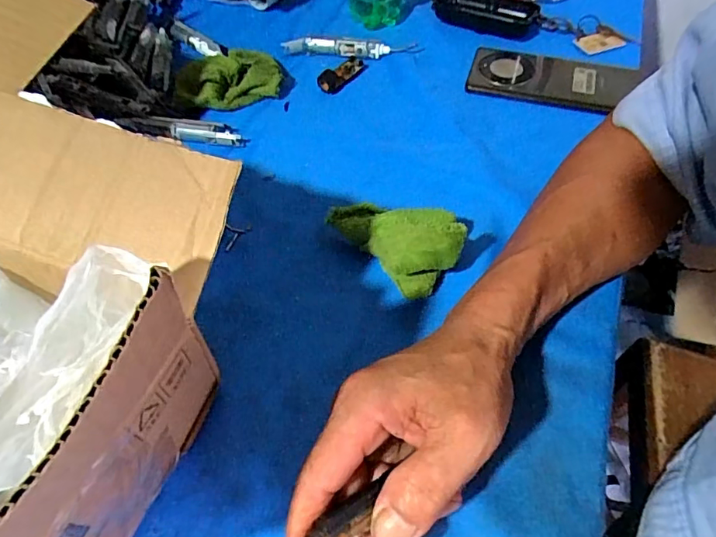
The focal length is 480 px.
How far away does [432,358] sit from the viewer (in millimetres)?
250

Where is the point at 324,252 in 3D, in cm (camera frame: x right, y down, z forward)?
(-2.6, -1.3, 37.8)

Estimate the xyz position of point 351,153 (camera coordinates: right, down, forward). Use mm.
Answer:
(-6, -106, 438)

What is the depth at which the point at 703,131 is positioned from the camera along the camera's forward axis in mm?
289

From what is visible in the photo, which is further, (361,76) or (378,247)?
(361,76)

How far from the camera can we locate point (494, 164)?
0.415m

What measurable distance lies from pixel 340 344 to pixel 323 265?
68mm

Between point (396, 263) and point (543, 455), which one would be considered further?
point (396, 263)

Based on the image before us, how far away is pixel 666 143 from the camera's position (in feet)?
1.023

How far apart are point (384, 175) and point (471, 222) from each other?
0.089 meters

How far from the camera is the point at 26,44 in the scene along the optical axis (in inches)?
13.12

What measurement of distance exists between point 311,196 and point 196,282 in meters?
0.191

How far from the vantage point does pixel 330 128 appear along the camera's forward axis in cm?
45.7

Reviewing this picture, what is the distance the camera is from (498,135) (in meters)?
0.437

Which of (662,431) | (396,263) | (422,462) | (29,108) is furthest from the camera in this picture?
(662,431)

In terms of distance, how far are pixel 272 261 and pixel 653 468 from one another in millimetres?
418

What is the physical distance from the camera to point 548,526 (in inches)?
10.38

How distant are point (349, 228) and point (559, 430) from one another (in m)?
0.193

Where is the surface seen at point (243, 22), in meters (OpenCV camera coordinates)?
(-0.141, -0.303, 0.581)

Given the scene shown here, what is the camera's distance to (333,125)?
18.08 inches

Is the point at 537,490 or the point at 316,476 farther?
the point at 537,490

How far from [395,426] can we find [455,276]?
149 mm

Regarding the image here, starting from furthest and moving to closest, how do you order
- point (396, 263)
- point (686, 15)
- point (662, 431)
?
point (686, 15)
point (662, 431)
point (396, 263)
